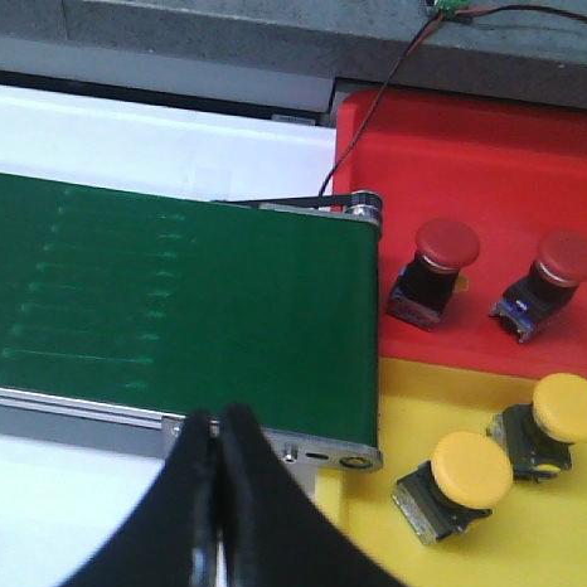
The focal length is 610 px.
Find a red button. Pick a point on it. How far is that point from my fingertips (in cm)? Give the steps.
Where the fingertips would meet: pixel (224, 456), depth ~ 11.7 cm
Red button: pixel (447, 242), depth ~ 38.2 cm
Forward = object depth - fingertip depth = 38.2 - 11.7 = 26.5 cm
Right of the fingertips ~ 13.9 cm
Down from the fingertips ~ -6.0 cm
Total distance = sqrt(forward**2 + right**2 + down**2) = sqrt(26.5**2 + 13.9**2 + (-6.0)**2) = 30.5 cm
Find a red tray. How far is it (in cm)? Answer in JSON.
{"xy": [517, 170], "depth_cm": 52.5}
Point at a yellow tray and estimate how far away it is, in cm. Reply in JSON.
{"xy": [548, 544], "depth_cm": 35.4}
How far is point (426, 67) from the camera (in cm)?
48.1
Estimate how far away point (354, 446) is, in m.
0.315
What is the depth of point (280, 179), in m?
0.515
